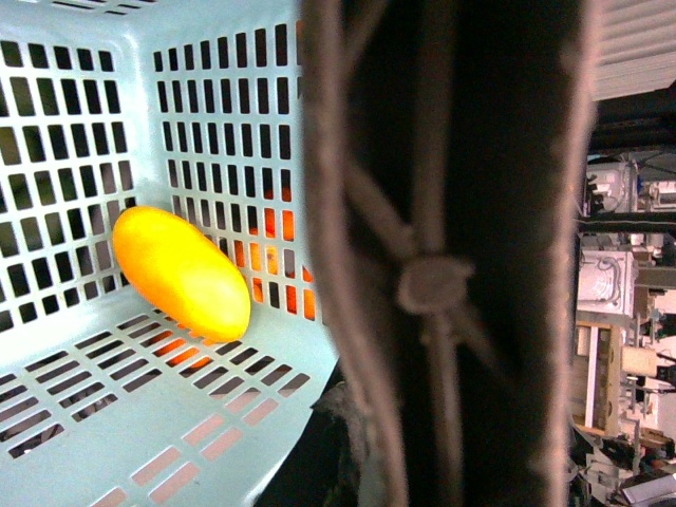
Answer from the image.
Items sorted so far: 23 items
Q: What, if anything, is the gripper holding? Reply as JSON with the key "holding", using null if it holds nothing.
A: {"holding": null}
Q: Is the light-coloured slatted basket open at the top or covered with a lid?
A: Open at the top
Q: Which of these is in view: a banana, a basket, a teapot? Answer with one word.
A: Basket
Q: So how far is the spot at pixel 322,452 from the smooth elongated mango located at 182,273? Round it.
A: roughly 24 cm
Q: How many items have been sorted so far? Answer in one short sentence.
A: So far, 23 items have been sorted.
